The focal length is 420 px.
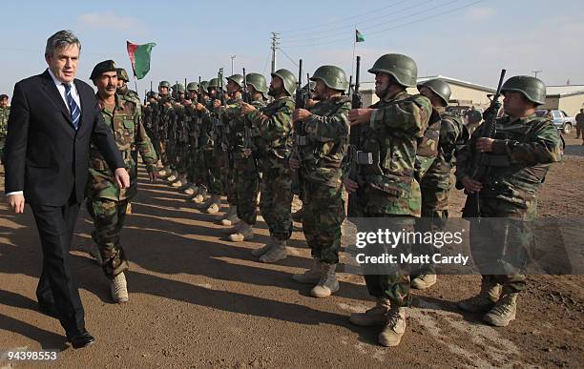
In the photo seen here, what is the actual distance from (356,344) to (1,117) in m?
12.2

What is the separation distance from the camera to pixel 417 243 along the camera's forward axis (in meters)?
5.02

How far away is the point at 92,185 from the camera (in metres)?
4.01

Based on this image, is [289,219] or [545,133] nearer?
[545,133]

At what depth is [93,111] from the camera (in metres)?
3.40

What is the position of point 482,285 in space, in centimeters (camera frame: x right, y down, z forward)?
(189, 101, 421)

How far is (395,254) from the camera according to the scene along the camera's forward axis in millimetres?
3475

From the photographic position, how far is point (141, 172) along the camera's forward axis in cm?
1353

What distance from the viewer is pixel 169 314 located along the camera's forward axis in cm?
393

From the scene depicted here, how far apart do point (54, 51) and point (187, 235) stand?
3.85 m

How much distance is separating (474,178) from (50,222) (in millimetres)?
3635

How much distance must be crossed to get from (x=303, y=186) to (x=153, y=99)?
30.6 feet

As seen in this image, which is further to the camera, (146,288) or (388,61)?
(146,288)

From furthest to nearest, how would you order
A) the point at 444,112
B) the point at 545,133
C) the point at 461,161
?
the point at 444,112 > the point at 461,161 > the point at 545,133

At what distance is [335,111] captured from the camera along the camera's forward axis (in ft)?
13.7

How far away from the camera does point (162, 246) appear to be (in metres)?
5.91

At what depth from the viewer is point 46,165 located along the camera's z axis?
3.10 metres

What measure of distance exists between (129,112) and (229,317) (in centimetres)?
238

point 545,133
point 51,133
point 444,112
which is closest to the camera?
point 51,133

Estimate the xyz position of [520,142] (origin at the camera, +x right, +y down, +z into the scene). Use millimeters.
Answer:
(2001, -368, 3703)

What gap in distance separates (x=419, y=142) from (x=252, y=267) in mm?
2637

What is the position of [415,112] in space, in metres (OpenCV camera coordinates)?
(0.93, -0.54, 3.19)

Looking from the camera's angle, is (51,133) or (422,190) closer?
(51,133)
